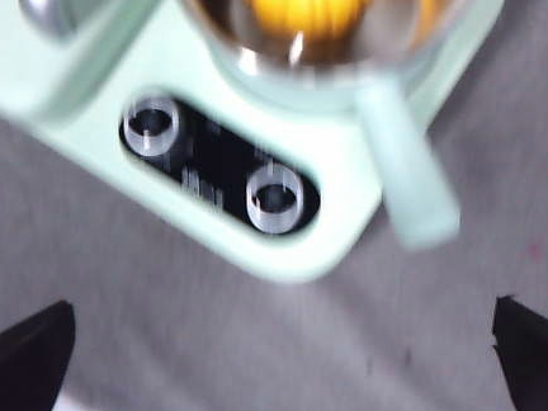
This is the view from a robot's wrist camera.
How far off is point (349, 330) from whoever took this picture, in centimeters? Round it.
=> The camera is 38 cm from point (349, 330).
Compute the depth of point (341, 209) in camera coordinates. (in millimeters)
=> Approximately 337 mm.
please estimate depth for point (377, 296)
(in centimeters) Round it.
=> Looks like 38 cm.
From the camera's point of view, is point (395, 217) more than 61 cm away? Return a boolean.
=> False
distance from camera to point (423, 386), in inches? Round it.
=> Roughly 15 in.
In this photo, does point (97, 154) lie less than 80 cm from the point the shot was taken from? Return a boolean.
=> True
